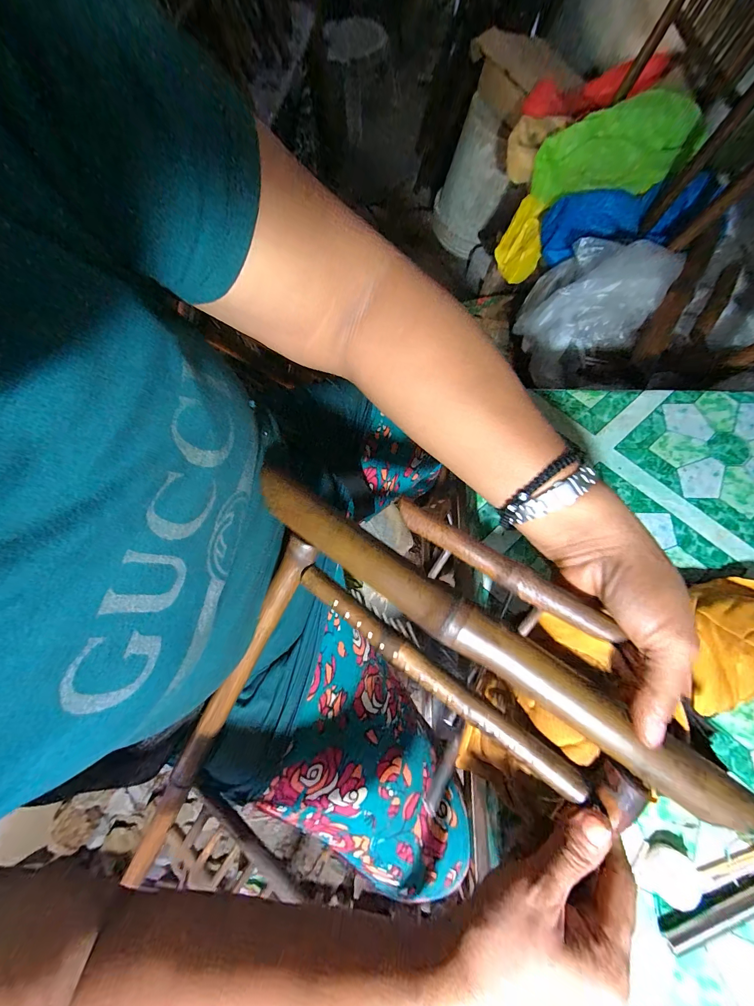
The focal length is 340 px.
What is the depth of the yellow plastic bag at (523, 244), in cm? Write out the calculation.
Opposite edges: (545, 205), (503, 279)
True size ≈ 16.8 cm
Apparent size = √((545 - 503)² + (279 - 205)²) = 85 px
Depth = focal length × true size / apparent size = 340 × 16.8 / 85 = 67.2 cm
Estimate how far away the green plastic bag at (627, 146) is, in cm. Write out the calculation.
Opposite edges: (529, 190), (702, 120)
True size ≈ 32.6 cm
Apparent size = √((702 - 529)² + (190 - 120)²) = 187 px
Depth = focal length × true size / apparent size = 340 × 32.6 / 187 = 59.3 cm
